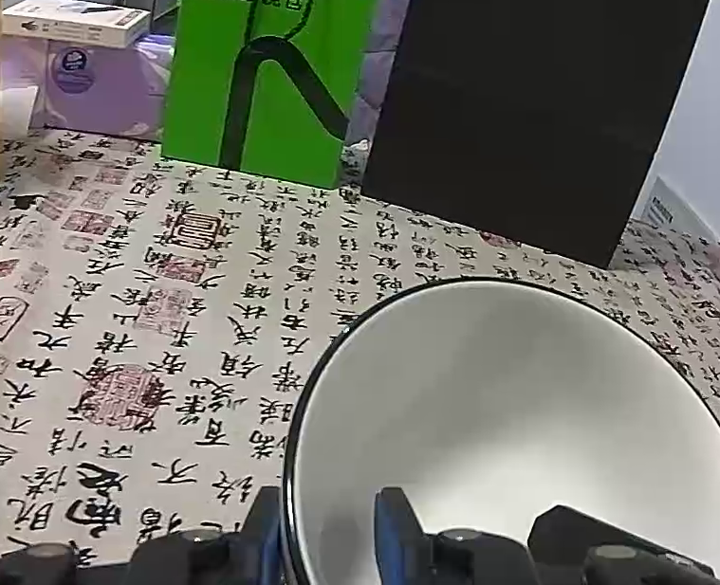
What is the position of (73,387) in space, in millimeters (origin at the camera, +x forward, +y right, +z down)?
(368, -159, 52)

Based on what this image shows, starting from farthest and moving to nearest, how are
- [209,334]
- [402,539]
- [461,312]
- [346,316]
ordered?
1. [346,316]
2. [209,334]
3. [461,312]
4. [402,539]

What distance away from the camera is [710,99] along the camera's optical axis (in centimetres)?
152.6

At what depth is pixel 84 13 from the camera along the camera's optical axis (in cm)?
61.4

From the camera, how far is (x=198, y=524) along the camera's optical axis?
31.3 cm

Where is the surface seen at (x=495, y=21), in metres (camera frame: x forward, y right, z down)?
(0.585, 0.120, -0.239)

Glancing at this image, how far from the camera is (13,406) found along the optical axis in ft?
1.13

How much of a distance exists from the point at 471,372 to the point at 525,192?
0.51 metres

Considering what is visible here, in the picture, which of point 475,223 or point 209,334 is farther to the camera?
point 475,223

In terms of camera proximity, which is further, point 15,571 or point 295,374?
point 295,374

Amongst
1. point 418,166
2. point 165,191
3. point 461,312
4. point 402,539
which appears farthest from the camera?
point 418,166

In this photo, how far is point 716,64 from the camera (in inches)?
59.50

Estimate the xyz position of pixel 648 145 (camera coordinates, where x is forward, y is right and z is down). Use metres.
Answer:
(0.609, 0.267, -0.138)

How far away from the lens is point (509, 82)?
1.990ft

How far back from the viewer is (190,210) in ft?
1.89

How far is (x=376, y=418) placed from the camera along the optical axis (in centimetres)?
15.6

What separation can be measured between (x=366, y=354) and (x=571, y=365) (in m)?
0.06

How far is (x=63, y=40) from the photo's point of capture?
604 mm

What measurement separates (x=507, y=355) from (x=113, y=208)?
45.2 cm

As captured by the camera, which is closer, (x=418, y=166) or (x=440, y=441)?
(x=440, y=441)

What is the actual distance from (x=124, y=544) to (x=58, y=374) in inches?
4.87

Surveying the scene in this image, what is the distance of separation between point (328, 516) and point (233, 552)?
0.04 metres

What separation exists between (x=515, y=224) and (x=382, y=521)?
0.57 meters
